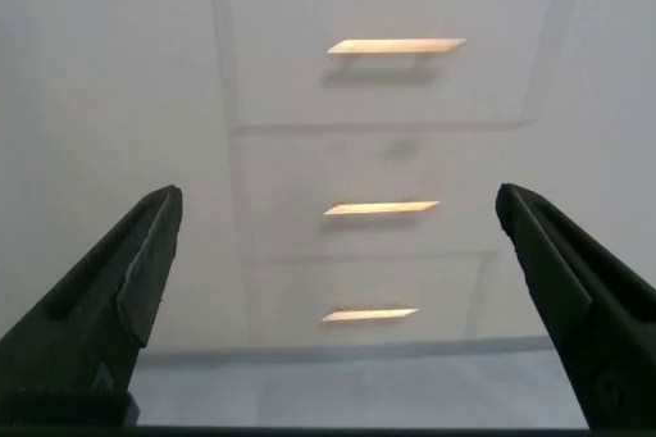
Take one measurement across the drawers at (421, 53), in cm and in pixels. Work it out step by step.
Actual size ≈ 39.3 cm
Endpoints: (231, 53), (536, 53)
Size in the image = 536 - 231 = 305 px
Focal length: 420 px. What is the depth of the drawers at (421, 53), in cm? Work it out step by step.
Distance = focal length * actual size / size in the image = 420 * 39.3 / 305 = 54.1 cm
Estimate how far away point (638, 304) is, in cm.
8.3
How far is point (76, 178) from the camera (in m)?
0.60
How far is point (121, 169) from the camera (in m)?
0.60
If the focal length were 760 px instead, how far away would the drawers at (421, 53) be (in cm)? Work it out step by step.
Distance = focal length * actual size / size in the image = 760 * 39.3 / 305 = 97.9 cm
